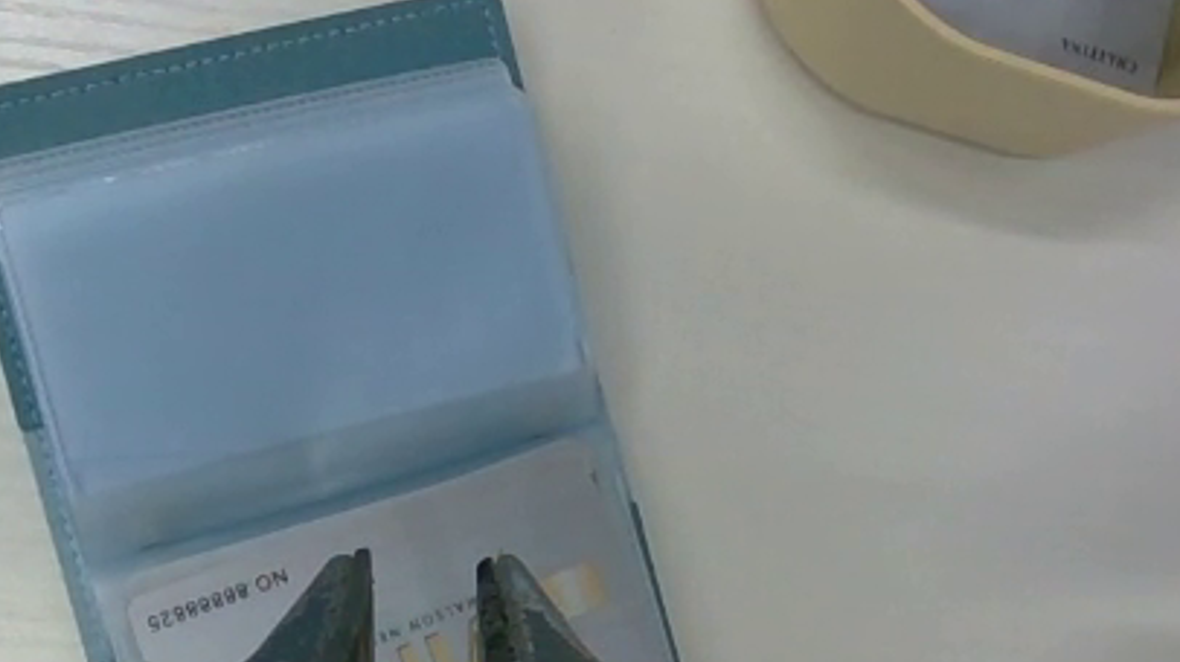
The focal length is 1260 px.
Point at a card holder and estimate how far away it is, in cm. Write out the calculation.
Location: (257, 201)
Edge pixels: (61, 563), (606, 420)
Apparent size = √((606 − 61)² + (563 − 420)²) = 563 px
Real size ≈ 10.0 cm
Depth = focal length × real size ÷ apparent size = 1260 × 10.0 ÷ 563 = 22.4 cm
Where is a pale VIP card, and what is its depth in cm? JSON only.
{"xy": [530, 506], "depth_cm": 22.7}
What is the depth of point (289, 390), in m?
0.22
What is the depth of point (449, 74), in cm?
22.7
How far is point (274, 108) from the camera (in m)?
0.22
